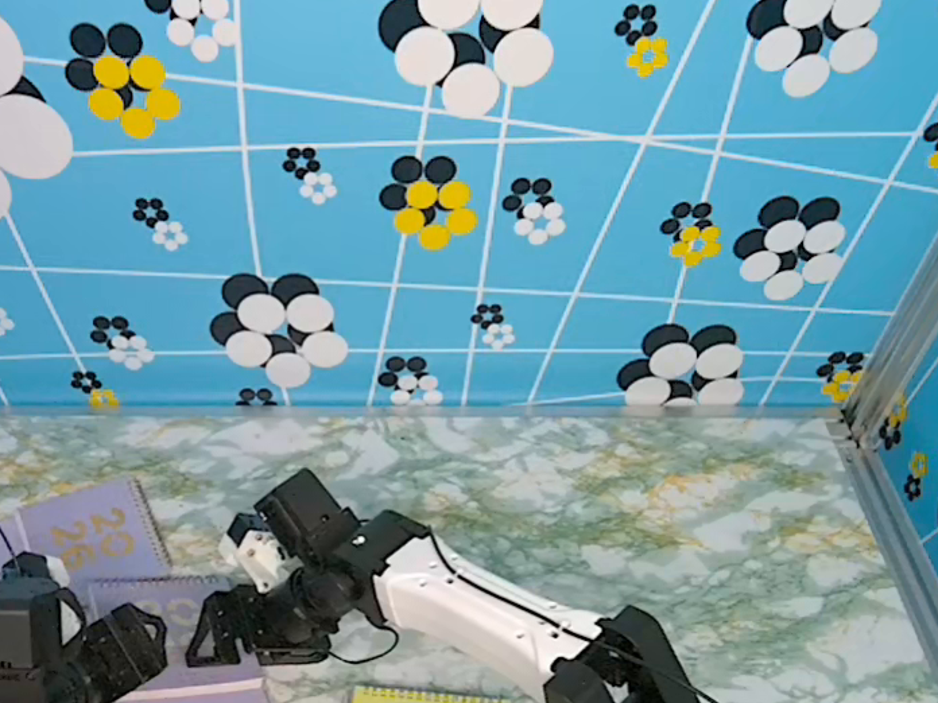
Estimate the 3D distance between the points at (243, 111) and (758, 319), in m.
0.638
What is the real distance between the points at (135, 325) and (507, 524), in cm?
49.1
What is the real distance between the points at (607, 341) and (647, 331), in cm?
4.8
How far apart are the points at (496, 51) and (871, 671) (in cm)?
71.4
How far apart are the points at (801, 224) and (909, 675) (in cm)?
48.5
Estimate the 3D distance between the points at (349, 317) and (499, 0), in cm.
38.5
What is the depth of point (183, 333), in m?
1.194
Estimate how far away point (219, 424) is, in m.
1.220
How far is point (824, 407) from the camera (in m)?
1.255
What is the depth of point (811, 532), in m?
1.118
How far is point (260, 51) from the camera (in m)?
0.926
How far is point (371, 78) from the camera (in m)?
0.946
